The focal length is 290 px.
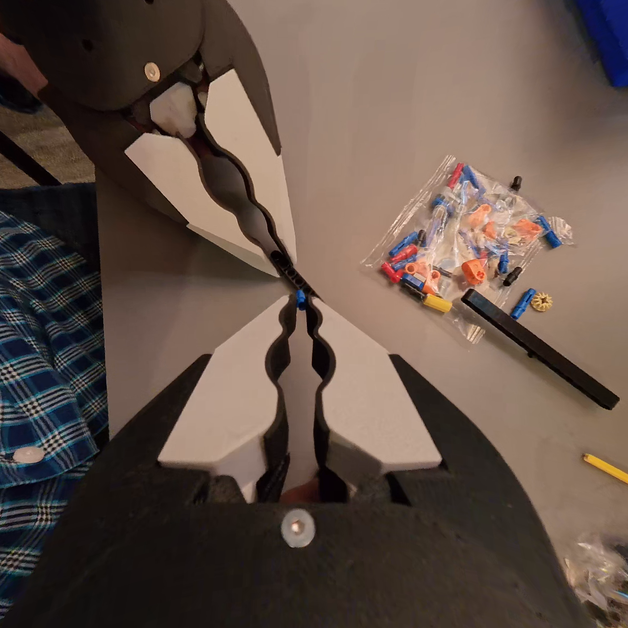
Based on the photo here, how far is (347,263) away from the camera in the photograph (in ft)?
0.67

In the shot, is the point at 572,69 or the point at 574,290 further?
the point at 572,69

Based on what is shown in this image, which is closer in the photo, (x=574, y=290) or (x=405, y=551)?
(x=405, y=551)

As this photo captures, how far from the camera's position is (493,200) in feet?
0.71

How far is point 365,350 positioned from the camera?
3.81 inches

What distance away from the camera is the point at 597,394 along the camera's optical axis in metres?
0.17

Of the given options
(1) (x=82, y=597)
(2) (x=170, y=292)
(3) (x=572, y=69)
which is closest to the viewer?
(1) (x=82, y=597)

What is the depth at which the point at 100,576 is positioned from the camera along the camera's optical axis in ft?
0.13

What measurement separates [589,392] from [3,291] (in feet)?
1.18

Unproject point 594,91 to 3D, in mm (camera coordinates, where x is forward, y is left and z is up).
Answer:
(248, -220, 175)

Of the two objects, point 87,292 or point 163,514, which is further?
point 87,292

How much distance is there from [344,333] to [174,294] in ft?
0.46

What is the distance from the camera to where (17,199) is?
0.24m

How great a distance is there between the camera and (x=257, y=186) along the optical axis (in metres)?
0.16

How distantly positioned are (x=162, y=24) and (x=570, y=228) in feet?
0.86

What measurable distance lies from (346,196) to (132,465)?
0.21 meters

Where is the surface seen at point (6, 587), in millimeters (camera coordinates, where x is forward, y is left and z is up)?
(121, 140, -124)

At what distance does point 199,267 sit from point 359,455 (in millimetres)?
175

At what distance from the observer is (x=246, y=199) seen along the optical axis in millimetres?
216

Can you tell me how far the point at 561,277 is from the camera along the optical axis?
0.671 ft

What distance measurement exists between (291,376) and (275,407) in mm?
108

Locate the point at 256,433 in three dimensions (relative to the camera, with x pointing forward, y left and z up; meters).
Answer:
(0.067, 0.014, -0.028)

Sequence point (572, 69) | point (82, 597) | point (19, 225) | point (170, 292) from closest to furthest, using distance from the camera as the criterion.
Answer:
point (82, 597) → point (170, 292) → point (19, 225) → point (572, 69)
